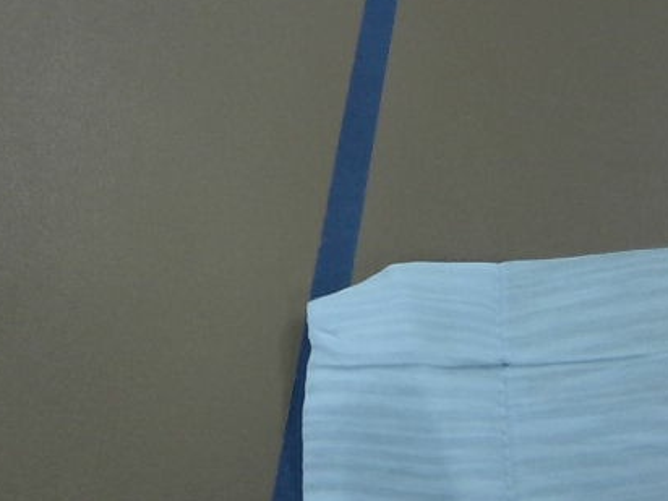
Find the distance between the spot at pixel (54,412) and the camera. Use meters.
Somewhere near 0.186 meters.

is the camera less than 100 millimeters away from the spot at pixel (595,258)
no

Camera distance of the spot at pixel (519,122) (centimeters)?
It's 21.5 centimeters away.

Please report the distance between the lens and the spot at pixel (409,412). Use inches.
The camera is 7.1 inches from the spot at pixel (409,412).

